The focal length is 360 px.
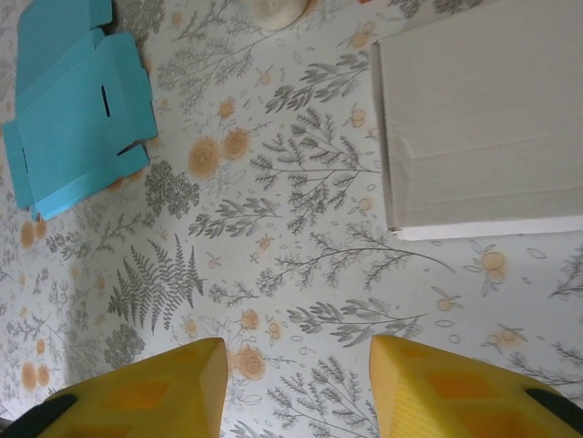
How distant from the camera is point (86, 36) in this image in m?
0.419

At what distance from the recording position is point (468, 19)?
0.218 metres

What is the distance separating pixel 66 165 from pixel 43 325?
229mm

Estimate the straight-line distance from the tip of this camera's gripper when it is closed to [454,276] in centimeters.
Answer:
17.9

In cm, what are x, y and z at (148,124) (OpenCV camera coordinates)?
(-16.0, -10.3, 39.0)

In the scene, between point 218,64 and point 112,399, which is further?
point 218,64

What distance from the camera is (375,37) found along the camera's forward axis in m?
0.272

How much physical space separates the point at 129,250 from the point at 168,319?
3.80 inches

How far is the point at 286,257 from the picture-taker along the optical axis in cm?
30.3

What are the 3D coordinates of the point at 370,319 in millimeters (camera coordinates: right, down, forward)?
(57, 75, 265)

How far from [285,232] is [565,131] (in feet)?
0.660

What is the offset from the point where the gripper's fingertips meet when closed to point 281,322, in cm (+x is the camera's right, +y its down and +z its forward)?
(-1.2, 5.2, 20.9)

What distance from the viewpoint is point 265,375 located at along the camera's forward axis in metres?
0.308

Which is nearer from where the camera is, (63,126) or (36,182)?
(63,126)

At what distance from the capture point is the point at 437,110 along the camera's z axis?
22.2cm

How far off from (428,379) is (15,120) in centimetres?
63.3

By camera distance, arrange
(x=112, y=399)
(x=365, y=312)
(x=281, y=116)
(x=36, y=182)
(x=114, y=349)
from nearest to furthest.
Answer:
(x=112, y=399)
(x=365, y=312)
(x=281, y=116)
(x=114, y=349)
(x=36, y=182)

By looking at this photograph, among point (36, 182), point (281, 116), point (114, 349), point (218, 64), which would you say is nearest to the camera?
point (281, 116)

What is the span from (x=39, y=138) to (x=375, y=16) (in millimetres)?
458

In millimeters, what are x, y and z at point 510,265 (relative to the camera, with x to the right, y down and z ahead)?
(136, 30, 222)

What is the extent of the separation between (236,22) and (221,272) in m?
0.240

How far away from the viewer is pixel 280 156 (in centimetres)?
31.0

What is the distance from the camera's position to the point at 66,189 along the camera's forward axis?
455 mm

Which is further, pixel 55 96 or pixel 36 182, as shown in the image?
pixel 36 182

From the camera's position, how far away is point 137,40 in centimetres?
41.5

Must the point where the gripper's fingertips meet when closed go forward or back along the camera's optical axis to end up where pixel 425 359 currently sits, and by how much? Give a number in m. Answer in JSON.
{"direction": "back", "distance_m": 0.018}

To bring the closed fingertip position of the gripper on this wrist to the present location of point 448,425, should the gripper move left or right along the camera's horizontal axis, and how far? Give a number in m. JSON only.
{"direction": "right", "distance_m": 0.023}
